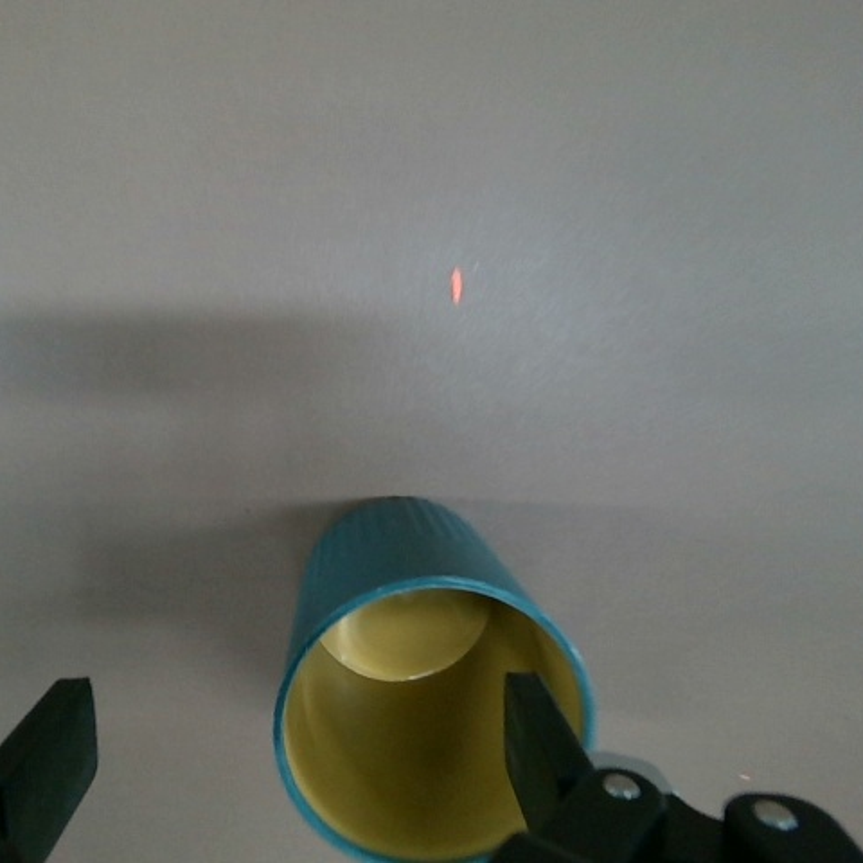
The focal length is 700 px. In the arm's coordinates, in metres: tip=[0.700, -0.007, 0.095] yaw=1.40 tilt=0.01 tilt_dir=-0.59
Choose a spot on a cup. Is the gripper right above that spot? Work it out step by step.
Cup: pixel (387, 583)
Going straight down, the gripper lands at: (302, 668)
Offset right in the image ≈ 0.021 m
Offset up in the image ≈ 0.020 m
Image right, in the arm's axes = (cos(yaw), sin(yaw)) = (cos(1.40), sin(1.40)) = (0.170, 0.985)
Image up, in the arm's axes = (-sin(yaw), cos(yaw)) = (-0.985, 0.170)
Move = offset right × image right + offset up × image up = 0.021 × (0.170, 0.985) + 0.020 × (-0.985, 0.170) = (-0.016, 0.024) m
Goal = tip + move = (0.700, -0.007) + (-0.016, 0.024) = (0.684, 0.017) m
Distance to move = √((-0.016)² + 0.024²) = 0.029 m
Lined up (within 0.02 m)? 0.029 ≥ 0.02, so no
